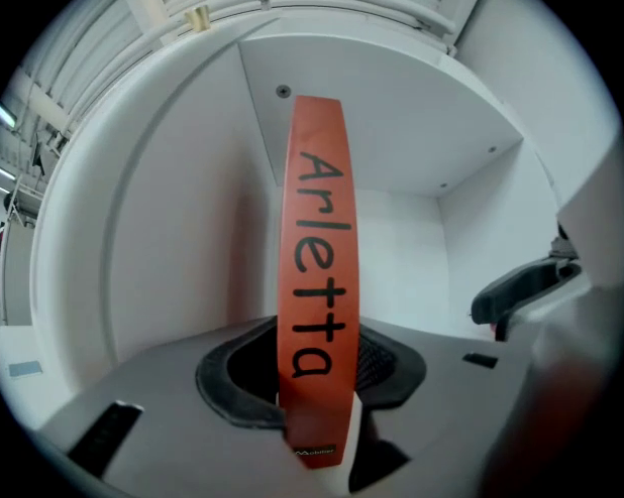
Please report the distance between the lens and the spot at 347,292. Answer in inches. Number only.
3
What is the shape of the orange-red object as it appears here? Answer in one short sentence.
It looks like a long, narrow upright strip.
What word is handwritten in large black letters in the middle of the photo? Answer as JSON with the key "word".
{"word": "Arletta"}
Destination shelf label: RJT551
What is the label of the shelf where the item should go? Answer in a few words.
Shelf label RJT551
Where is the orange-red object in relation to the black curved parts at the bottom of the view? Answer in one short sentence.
The orange-red object is between the black curved parts.
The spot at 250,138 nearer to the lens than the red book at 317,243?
no
